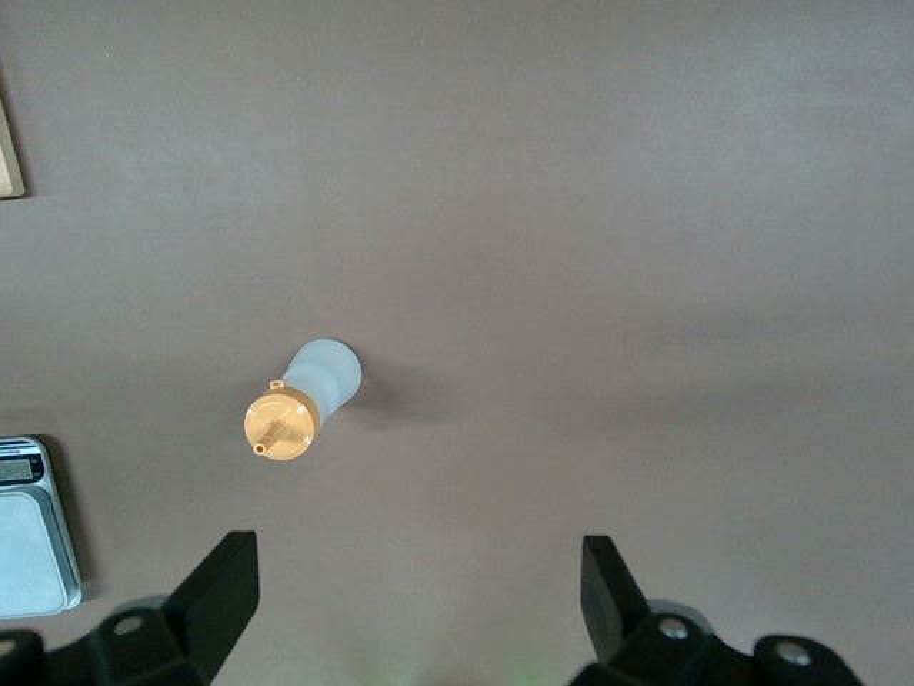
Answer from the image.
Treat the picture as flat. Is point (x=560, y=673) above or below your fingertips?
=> below
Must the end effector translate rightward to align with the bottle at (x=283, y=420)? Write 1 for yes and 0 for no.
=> 0
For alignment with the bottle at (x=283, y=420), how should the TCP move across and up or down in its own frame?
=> left 4.6 inches, down 1.0 inches
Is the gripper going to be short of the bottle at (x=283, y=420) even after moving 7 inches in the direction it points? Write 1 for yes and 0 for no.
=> 1
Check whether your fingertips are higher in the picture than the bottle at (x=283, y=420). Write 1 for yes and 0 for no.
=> 0
